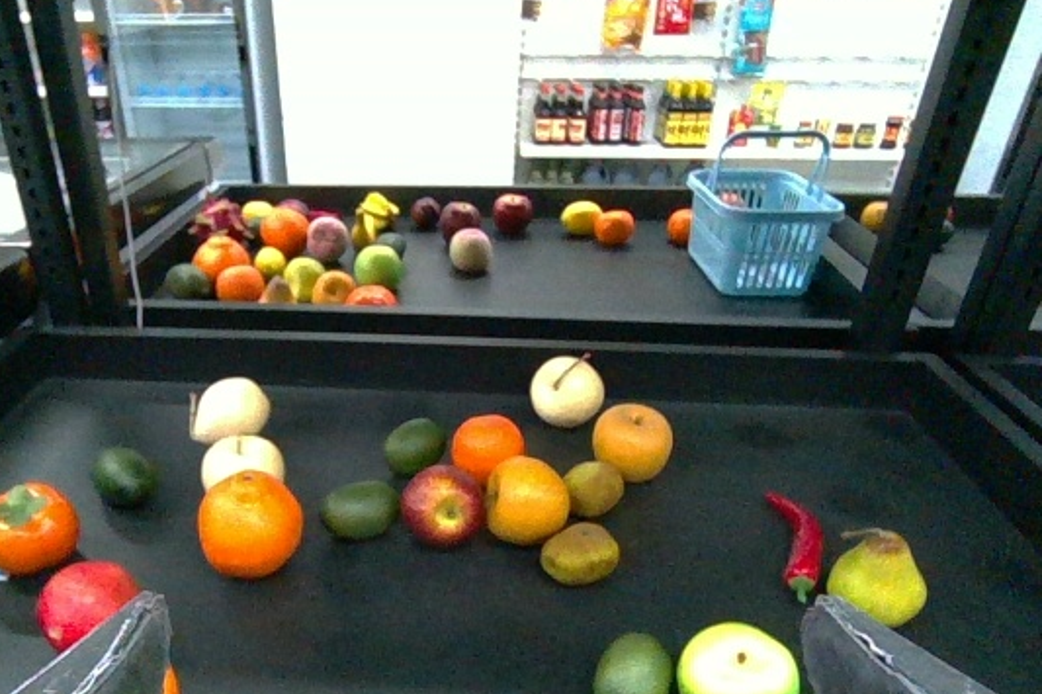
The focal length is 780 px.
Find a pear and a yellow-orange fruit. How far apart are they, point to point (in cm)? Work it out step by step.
Pear: pixel (880, 575), depth ≈ 66.3 cm
Yellow-orange fruit: pixel (528, 501), depth ≈ 74.9 cm
Gap in the image plane ≈ 29.6 cm
Depth gap = 74.9 − 66.3 = 8.6 cm
Distance = √(gap in the image plane² + depth gap²) = √(29.6² + 8.6²) = 30.8 cm
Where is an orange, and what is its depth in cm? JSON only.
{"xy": [489, 446], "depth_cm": 84.1}
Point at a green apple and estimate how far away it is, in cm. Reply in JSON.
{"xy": [739, 681], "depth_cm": 56.0}
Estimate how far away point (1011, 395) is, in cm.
94.2
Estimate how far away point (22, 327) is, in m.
1.053
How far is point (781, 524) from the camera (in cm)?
81.2
